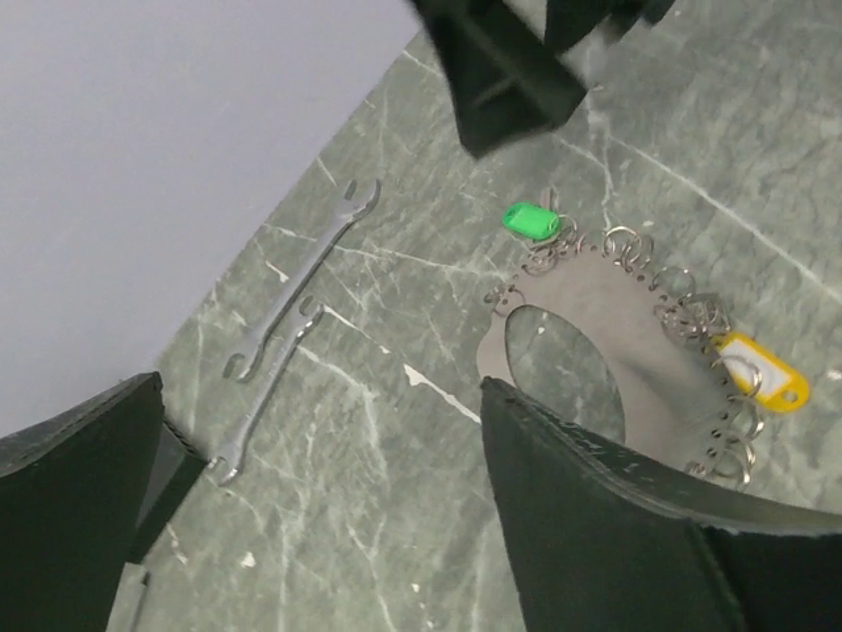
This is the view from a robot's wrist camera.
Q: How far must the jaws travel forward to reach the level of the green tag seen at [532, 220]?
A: Approximately 22.9 centimeters.
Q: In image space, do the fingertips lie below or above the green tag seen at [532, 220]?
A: Below.
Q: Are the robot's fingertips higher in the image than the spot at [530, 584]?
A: Yes.
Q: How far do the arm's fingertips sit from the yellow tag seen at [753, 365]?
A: Approximately 24.9 centimeters.
